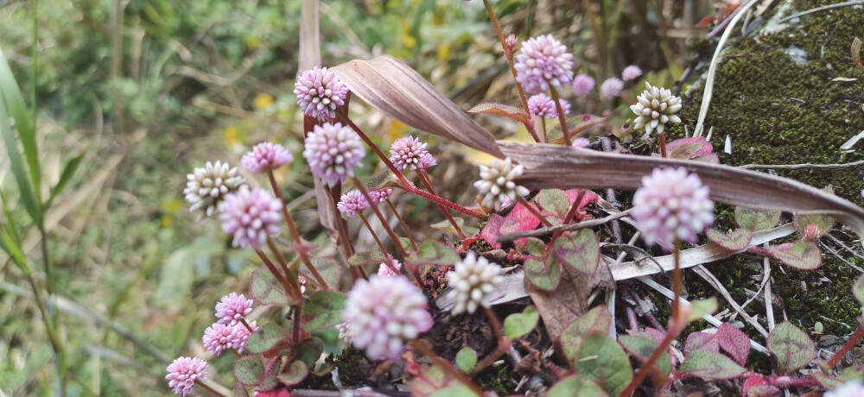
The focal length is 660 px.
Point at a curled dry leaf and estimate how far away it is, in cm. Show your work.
Position in the image: (413, 100)
Edge pixels: (342, 64), (503, 154)
Size in pixels = sqrt((503 - 342)**2 + (154 - 64)**2) = 184 px
Real size ~ 3.5 cm
Depth = focal length * real size / size in pixels = 660 * 3.5 / 184 = 12.6 cm
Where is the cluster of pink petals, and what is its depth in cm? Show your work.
Position in the image: (385, 315)
Edge pixels: (347, 330), (426, 299)
Size in pixels = sqrt((426 - 347)**2 + (330 - 299)**2) = 85 px
Real size ~ 1.0 cm
Depth = focal length * real size / size in pixels = 660 * 1.0 / 85 = 7.8 cm
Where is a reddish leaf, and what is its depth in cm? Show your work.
Position in the image: (500, 110)
Edge pixels: (469, 109), (527, 116)
Size in pixels = sqrt((527 - 469)**2 + (116 - 109)**2) = 58 px
Real size ~ 1.2 cm
Depth = focal length * real size / size in pixels = 660 * 1.2 / 58 = 13.7 cm
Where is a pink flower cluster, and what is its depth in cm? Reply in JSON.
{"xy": [266, 157], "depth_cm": 10.6}
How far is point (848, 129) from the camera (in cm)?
13.8
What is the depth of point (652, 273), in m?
0.118
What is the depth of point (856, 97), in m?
0.143
